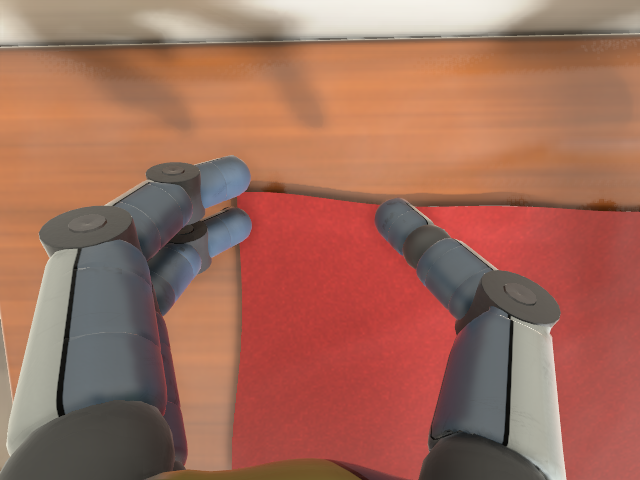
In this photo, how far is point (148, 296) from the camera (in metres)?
0.060

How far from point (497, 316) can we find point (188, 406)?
19.1 cm

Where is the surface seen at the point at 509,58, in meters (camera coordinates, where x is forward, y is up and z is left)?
(0.159, 0.098, -0.102)

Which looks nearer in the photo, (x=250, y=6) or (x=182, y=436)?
(x=182, y=436)

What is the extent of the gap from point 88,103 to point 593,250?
11.68 inches

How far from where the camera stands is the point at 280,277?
0.562 feet

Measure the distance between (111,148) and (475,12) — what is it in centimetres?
20.4

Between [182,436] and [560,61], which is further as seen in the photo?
[560,61]

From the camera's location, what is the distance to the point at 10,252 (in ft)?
0.579

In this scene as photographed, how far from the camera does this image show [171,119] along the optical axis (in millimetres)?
166

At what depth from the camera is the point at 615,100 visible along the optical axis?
16.0 centimetres

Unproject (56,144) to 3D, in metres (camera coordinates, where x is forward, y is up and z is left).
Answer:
(0.169, 0.055, 0.151)

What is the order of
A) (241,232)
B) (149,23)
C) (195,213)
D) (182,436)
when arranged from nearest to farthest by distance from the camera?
(182,436)
(195,213)
(241,232)
(149,23)

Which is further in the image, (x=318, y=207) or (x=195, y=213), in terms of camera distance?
(x=318, y=207)

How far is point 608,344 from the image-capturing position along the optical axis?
0.172 metres

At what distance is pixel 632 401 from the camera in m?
0.176

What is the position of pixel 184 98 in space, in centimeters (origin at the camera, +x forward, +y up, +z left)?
(16.4, 7.9, 7.6)

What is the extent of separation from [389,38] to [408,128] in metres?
0.050

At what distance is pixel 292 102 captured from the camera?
16.3 cm

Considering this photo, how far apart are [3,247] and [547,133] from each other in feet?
1.058

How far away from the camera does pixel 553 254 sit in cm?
16.7

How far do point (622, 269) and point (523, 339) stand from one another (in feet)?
0.526

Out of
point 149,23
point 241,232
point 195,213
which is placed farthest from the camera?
point 149,23
